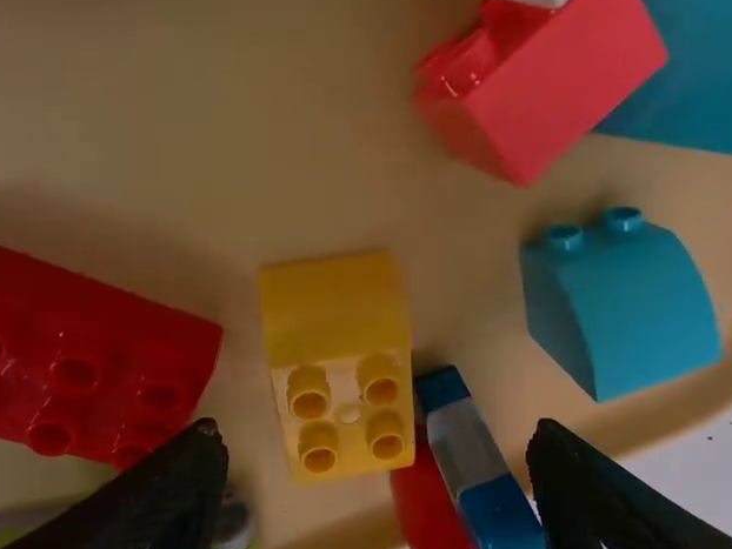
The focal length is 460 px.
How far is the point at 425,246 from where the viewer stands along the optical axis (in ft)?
0.382

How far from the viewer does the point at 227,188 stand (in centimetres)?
10.3

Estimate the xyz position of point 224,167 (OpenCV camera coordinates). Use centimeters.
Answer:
(-3.1, -2.4, 10.1)

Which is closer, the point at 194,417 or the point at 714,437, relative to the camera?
the point at 194,417

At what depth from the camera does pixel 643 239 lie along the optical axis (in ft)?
0.361

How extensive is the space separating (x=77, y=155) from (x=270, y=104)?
0.136 ft

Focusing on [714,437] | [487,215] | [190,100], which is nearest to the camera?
[190,100]

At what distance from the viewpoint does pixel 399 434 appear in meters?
0.107

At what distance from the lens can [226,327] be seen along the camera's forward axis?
11.6 centimetres

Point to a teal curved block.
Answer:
(621, 303)

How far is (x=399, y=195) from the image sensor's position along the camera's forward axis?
110mm

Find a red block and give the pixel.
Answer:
[92,356]

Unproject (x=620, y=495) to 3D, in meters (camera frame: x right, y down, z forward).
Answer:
(0.035, 0.030, 0.062)

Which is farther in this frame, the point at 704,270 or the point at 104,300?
the point at 704,270

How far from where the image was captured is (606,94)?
7.6 centimetres

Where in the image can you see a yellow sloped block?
(338,361)

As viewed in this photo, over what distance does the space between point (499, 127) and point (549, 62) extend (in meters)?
0.012

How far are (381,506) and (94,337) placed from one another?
4.11 inches

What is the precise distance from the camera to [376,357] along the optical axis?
100 mm
